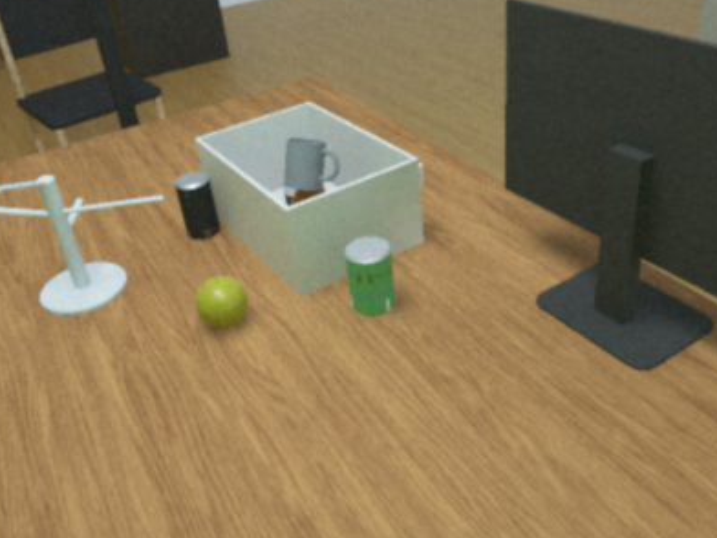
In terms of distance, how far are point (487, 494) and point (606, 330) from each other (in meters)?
0.345

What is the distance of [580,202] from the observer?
110.2 cm

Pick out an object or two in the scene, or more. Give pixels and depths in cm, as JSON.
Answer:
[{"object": "can", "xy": [370, 275], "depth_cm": 113.3}, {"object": "mug", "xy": [308, 163], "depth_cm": 133.1}, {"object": "monitor", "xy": [677, 172], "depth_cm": 93.0}]

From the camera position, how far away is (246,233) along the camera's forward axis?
4.507ft

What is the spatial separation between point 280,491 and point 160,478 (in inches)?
6.37

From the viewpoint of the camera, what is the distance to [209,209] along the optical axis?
55.26 inches

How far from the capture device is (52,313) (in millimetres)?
1270

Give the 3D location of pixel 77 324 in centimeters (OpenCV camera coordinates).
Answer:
(-47.3, 9.3, 124.2)

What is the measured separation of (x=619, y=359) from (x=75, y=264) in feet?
2.960

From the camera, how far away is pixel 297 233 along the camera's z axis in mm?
1182

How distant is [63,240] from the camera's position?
4.094ft

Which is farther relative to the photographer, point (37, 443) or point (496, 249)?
point (496, 249)

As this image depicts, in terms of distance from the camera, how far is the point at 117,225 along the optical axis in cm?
151.5

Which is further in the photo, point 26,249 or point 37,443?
point 26,249

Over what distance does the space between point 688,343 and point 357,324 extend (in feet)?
1.598

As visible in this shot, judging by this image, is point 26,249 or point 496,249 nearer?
point 496,249

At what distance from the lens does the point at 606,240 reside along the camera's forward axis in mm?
1049

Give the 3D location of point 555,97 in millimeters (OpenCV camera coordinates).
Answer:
(288, -251, 1063)
